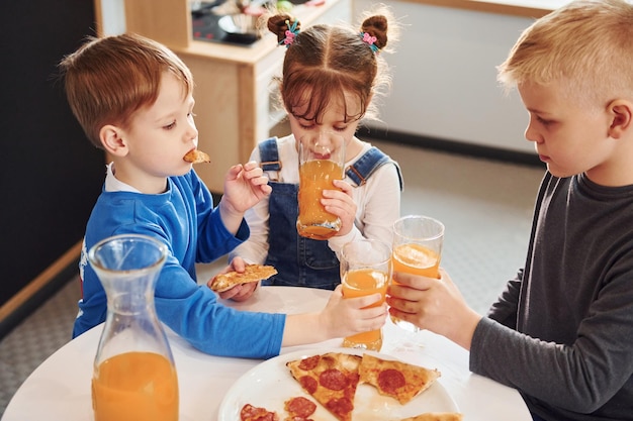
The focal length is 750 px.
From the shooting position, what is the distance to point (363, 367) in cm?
133

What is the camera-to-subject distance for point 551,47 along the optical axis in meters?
1.32

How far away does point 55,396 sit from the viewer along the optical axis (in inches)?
50.6

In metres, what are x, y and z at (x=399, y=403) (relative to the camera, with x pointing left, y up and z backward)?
(-0.14, -0.33, -1.27)

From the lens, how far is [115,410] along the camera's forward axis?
1098mm

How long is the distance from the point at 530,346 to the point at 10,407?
90cm

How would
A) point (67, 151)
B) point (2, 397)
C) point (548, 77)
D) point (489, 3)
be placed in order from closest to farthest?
point (548, 77)
point (2, 397)
point (67, 151)
point (489, 3)

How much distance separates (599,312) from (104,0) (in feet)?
7.42

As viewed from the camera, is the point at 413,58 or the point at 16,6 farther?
the point at 413,58

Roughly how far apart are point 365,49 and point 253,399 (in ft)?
3.07

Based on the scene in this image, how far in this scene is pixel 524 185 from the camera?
153 inches

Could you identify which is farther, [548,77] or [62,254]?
[62,254]

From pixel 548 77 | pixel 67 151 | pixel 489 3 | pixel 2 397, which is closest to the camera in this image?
pixel 548 77

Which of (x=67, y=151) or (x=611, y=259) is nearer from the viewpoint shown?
(x=611, y=259)

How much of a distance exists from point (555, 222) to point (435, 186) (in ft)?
7.59

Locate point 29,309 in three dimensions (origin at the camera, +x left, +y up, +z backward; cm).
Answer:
(109, -38, -285)

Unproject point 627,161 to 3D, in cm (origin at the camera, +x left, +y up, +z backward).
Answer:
(-57, 9, -136)

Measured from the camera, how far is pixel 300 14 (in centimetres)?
343

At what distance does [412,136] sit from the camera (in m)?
4.21

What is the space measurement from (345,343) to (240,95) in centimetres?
177

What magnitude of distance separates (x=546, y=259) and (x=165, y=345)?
83 cm

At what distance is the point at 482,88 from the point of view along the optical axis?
3.95 meters

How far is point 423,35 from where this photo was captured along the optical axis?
3941mm
